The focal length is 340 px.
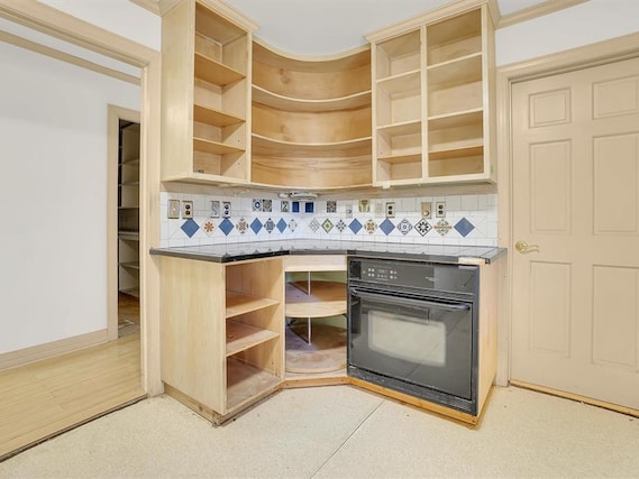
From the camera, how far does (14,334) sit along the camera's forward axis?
2502mm

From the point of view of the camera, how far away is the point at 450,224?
2347 millimetres

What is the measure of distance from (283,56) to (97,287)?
8.08ft

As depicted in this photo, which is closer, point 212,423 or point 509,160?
point 212,423

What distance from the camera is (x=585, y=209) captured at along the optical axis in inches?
76.1

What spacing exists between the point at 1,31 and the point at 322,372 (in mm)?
3233

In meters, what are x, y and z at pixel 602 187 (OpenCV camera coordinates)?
(1.59, -0.29, 1.89)

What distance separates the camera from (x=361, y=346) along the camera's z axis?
210 cm

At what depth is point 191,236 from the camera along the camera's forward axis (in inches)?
88.9

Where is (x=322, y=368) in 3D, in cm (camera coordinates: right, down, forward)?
(2, 84, 220)

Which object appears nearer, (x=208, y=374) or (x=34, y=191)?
(x=208, y=374)

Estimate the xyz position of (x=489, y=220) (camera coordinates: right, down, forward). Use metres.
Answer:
(1.10, -0.12, 2.19)

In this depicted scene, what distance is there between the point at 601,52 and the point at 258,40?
2.04 meters

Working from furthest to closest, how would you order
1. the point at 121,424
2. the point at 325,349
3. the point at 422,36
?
the point at 325,349, the point at 422,36, the point at 121,424

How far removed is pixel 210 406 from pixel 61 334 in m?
1.79

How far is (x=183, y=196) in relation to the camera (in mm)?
2210

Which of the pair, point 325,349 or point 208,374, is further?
point 325,349

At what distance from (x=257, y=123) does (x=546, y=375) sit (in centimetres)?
260

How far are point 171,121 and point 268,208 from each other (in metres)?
1.04

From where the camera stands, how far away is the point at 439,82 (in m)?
2.26

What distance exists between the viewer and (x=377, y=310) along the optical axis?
6.58 ft

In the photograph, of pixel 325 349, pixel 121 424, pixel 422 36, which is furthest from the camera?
pixel 325 349

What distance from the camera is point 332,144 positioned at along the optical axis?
2524 millimetres
